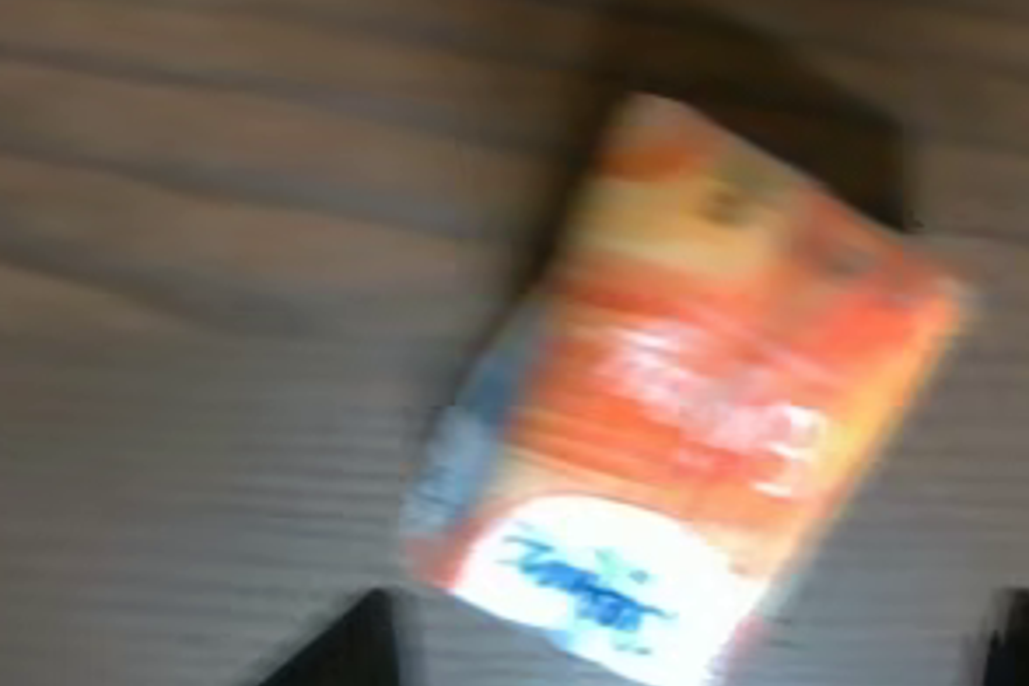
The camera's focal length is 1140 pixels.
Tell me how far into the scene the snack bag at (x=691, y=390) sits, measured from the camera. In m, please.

0.15 m

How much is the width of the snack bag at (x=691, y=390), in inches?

2 in

